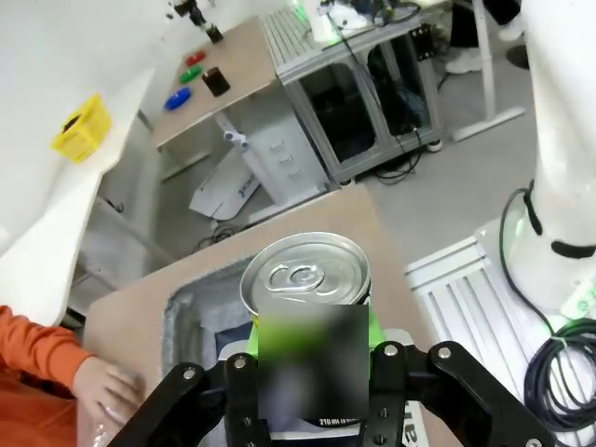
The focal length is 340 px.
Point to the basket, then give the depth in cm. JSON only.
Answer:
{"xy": [178, 312], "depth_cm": 40.0}

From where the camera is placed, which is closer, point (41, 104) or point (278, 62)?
point (278, 62)

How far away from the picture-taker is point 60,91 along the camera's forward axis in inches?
71.37

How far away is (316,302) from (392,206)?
1.451m

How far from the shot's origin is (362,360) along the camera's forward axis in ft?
0.318

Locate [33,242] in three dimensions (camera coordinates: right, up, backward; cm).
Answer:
(-98.9, -5.1, -98.9)

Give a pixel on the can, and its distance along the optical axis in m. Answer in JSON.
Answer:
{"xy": [306, 277], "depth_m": 0.134}

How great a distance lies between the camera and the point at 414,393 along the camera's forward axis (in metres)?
0.098

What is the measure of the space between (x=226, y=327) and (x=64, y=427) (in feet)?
1.311

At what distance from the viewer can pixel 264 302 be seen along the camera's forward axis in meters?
0.129

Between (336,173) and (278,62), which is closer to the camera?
(278,62)

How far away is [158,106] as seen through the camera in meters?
2.683

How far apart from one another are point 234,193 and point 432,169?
3.775 feet

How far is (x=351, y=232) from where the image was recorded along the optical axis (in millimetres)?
451

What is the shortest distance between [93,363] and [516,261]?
634mm

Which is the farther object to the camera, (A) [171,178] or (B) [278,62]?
(A) [171,178]

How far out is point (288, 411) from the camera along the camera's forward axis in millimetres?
88

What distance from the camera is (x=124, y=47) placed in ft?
7.291

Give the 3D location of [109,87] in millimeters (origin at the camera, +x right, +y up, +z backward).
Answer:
(-1613, 1208, -2394)
